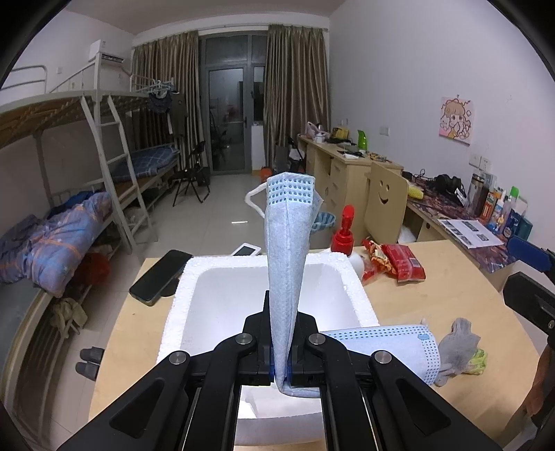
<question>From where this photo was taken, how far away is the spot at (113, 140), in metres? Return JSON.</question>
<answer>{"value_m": 2.231}</answer>
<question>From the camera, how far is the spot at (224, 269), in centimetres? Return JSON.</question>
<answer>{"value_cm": 21.2}</answer>
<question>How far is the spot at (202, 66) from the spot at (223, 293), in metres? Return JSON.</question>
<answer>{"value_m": 3.892}</answer>
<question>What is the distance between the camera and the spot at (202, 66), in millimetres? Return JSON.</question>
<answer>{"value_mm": 2472}</answer>
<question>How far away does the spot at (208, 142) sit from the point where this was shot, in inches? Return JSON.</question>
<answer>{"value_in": 126.4}</answer>
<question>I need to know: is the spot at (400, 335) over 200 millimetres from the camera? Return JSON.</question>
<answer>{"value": false}</answer>
